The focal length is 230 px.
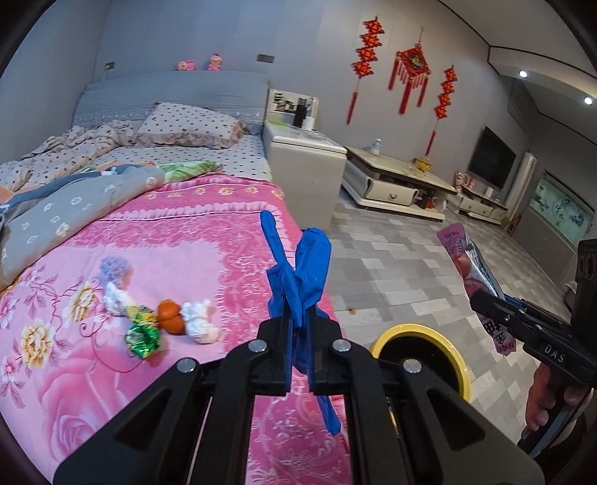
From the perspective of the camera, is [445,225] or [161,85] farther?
[445,225]

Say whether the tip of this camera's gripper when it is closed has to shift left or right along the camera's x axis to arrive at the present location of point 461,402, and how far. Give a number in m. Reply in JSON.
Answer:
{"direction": "right", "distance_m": 0.049}

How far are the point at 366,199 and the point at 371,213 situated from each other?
148 millimetres

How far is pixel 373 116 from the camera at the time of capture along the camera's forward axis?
7.263 feet

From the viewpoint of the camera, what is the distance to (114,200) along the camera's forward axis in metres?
0.528

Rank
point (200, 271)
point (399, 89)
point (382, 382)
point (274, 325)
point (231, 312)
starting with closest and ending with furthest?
1. point (382, 382)
2. point (274, 325)
3. point (231, 312)
4. point (200, 271)
5. point (399, 89)

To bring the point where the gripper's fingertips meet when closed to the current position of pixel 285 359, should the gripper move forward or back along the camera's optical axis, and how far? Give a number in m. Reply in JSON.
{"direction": "back", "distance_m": 0.057}

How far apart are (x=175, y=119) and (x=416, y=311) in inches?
79.65

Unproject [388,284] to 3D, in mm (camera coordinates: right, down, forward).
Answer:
(531, 256, 1291)

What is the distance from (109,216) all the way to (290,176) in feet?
3.140

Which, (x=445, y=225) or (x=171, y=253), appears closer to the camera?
(x=171, y=253)

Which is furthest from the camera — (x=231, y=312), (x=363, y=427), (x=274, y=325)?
(x=231, y=312)

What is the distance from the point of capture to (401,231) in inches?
76.45

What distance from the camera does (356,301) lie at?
1.131 meters

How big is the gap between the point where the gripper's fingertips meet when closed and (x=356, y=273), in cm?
124.7

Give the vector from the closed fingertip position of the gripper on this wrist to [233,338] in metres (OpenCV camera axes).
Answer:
(-0.100, 0.110, 0.182)

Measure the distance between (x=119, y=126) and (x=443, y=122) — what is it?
3.585 meters

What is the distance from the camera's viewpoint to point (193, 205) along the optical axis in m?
0.611

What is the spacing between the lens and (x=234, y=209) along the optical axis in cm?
61.6

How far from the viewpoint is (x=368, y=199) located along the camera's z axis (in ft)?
6.778

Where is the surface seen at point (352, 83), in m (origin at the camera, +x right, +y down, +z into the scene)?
(0.556, -1.677, 1.954)

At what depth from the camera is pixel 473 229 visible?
2.666 m

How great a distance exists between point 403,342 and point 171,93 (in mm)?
2231

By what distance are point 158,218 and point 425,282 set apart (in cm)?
154.2

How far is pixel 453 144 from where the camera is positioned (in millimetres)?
2564

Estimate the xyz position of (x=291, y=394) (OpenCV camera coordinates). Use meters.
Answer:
(-0.011, 0.197, 0.249)

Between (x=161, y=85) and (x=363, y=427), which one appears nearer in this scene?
(x=363, y=427)
